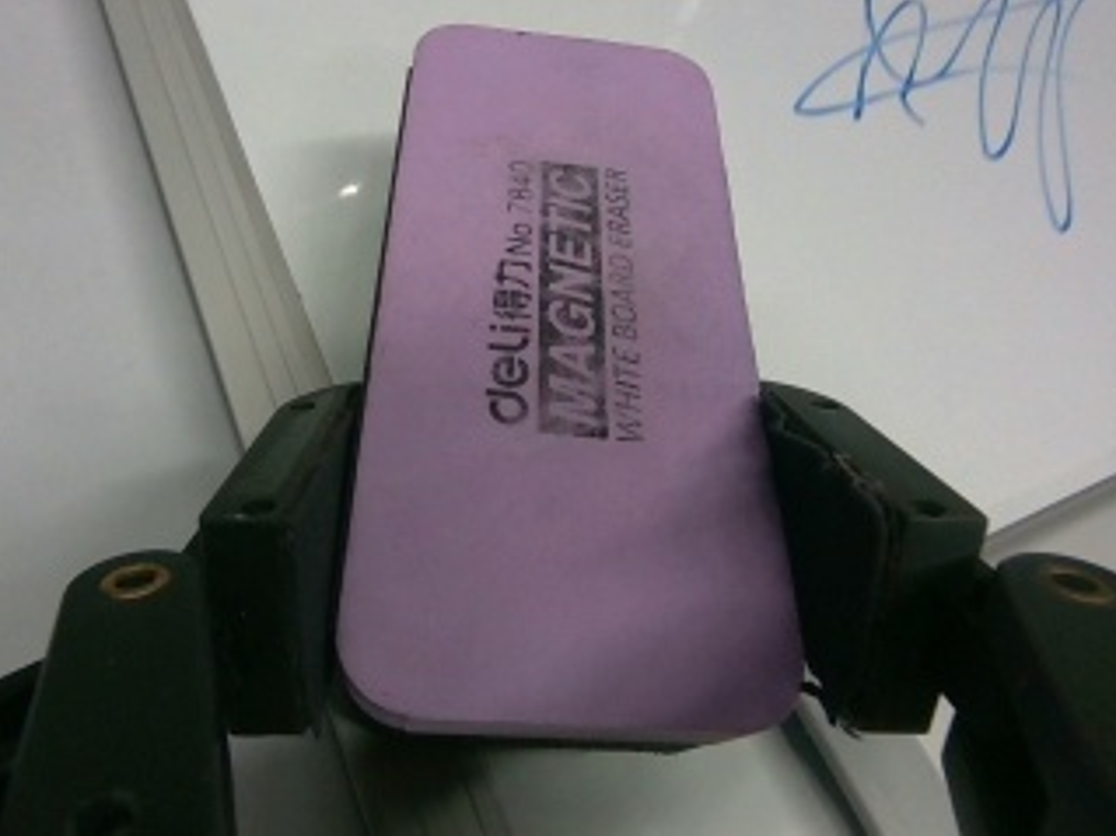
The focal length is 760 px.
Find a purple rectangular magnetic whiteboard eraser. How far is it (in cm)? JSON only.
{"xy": [568, 610], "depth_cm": 8.3}
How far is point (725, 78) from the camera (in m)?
0.20
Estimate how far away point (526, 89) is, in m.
0.13
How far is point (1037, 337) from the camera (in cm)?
17.7
